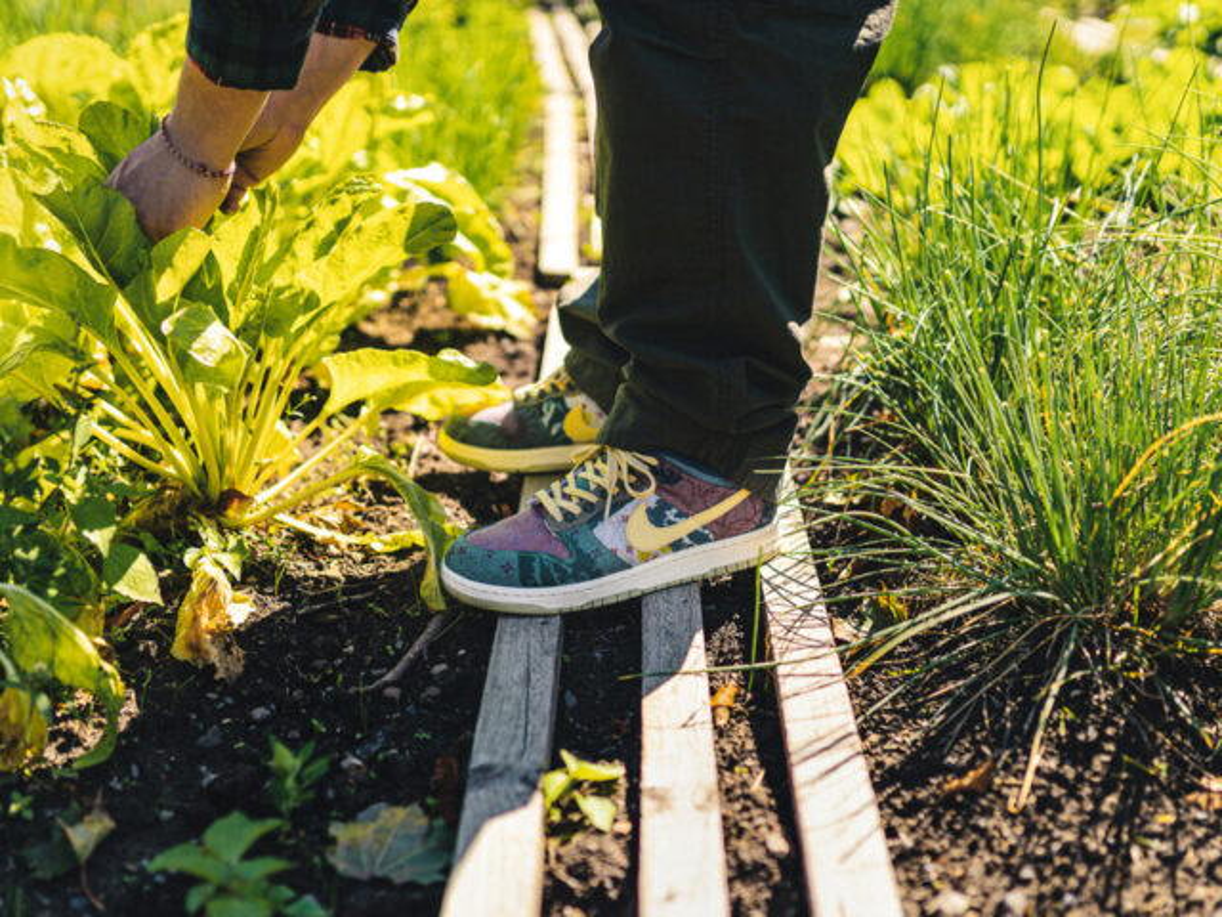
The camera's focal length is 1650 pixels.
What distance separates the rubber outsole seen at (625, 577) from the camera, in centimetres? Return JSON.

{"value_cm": 141.0}

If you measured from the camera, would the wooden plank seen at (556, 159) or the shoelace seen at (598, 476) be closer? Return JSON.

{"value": "shoelace"}

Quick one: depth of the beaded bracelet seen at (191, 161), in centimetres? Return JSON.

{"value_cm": 122.3}

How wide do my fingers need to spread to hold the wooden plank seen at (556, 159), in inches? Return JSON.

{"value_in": 2.0}

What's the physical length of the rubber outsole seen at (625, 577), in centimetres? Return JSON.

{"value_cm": 28.5}

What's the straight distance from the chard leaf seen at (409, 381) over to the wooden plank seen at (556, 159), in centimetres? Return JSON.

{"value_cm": 116.1}

